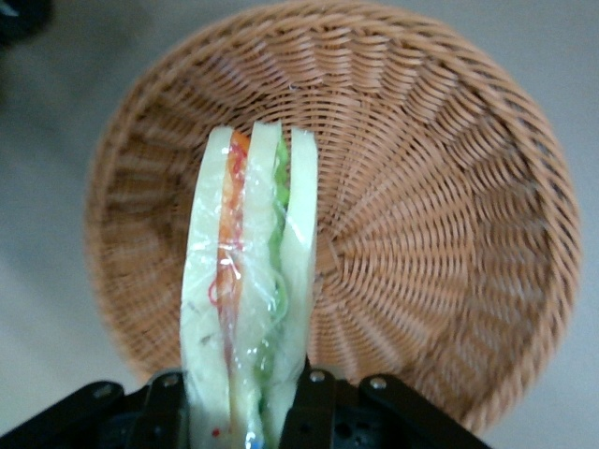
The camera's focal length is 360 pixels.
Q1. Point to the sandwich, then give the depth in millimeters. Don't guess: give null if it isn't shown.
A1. x=252, y=291, 113 millimetres

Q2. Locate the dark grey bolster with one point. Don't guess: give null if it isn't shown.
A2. null

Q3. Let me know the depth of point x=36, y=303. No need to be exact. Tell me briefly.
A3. 319 millimetres or so.

